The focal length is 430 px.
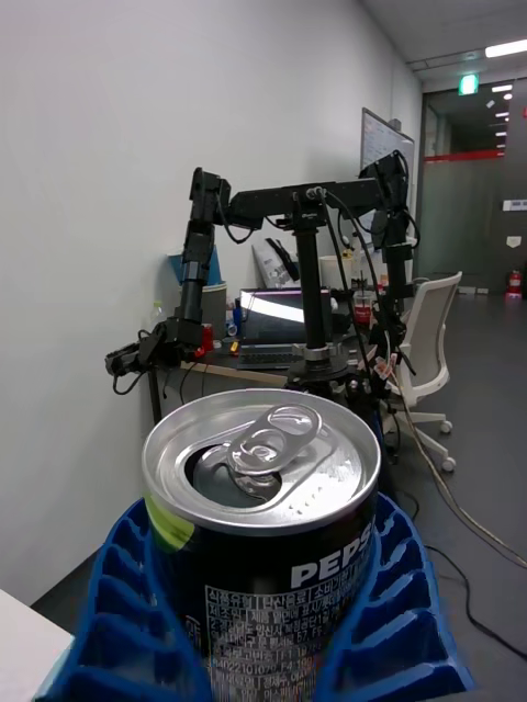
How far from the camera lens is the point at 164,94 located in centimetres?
166.8

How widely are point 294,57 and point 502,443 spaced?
2548 mm

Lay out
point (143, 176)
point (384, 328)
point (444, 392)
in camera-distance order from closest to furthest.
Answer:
1. point (384, 328)
2. point (143, 176)
3. point (444, 392)

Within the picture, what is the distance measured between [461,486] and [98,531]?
1.600m

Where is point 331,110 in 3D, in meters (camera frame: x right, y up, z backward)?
(0.524, 1.779, -3.112)

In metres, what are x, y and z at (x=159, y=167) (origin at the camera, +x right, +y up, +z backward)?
(-0.390, 0.737, -1.688)

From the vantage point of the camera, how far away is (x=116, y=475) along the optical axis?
1.650 meters

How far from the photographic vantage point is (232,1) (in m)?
1.976

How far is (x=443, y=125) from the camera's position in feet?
19.973

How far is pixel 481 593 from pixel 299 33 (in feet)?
9.915

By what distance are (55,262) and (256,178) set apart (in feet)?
4.365

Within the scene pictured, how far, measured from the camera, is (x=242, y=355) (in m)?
1.650

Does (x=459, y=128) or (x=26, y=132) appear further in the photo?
(x=459, y=128)

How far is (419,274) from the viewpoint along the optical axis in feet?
22.513

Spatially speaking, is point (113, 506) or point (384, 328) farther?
point (113, 506)

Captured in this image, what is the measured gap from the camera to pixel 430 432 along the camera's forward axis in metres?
2.492

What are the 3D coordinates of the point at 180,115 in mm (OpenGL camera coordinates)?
(-322, 983, -1759)

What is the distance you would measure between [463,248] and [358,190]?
6552 millimetres

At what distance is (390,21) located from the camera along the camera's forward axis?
392.1 centimetres

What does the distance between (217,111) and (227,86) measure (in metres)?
0.162

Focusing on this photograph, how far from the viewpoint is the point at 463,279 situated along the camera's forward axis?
6454 mm

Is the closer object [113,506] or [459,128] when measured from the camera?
[113,506]

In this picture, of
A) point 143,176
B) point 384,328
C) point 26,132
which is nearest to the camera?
point 384,328
